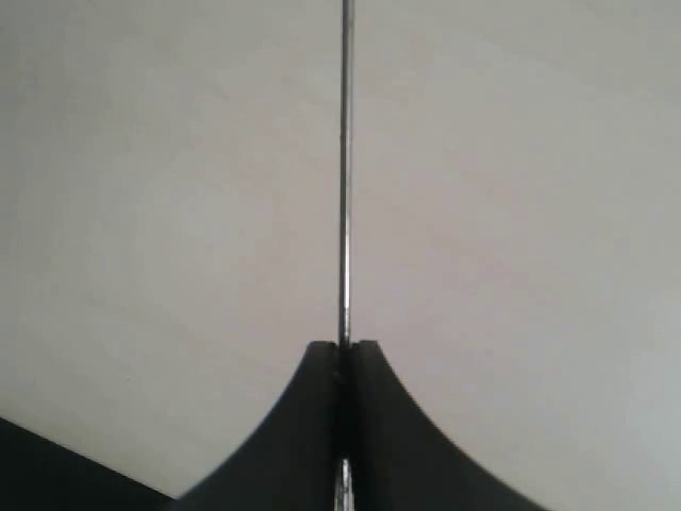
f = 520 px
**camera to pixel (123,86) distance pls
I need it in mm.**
244 millimeters

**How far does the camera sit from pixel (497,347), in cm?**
24.3 centimeters

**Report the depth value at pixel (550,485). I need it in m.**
0.247 meters

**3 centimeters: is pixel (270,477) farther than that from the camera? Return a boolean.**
true

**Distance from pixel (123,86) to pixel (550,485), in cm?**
27.1 centimeters

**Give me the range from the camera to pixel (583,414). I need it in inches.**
9.6 inches

